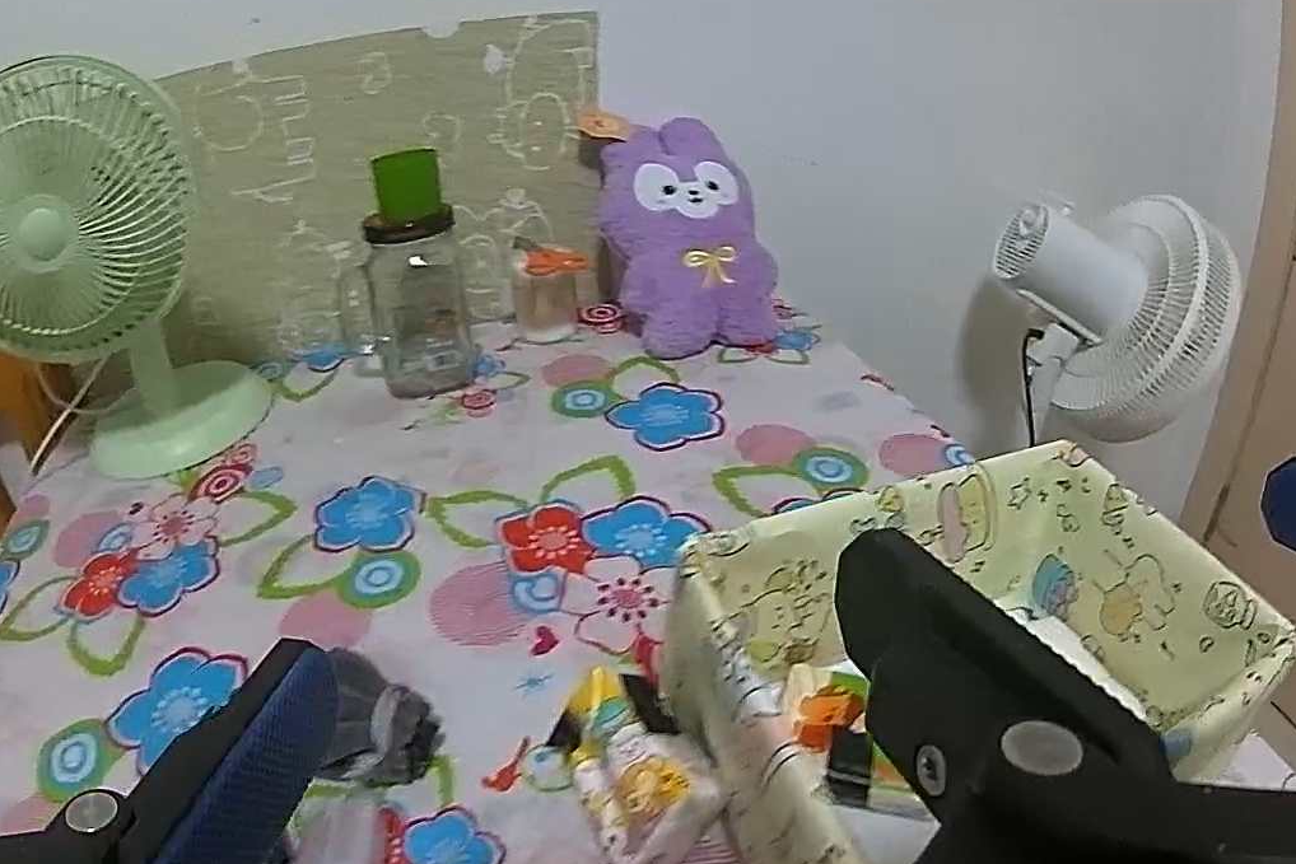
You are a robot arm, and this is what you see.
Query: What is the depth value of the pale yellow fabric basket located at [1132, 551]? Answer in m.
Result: It's roughly 0.280 metres from the lens.
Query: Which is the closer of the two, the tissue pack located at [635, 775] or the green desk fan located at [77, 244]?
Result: The tissue pack is closer to the camera.
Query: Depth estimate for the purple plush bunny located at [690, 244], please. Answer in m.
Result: About 0.621 metres.
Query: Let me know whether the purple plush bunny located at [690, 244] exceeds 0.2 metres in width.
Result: nope
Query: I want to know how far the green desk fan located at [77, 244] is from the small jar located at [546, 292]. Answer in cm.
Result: Approximately 38.0 centimetres.
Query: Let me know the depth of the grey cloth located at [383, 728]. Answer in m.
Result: Roughly 0.279 metres.
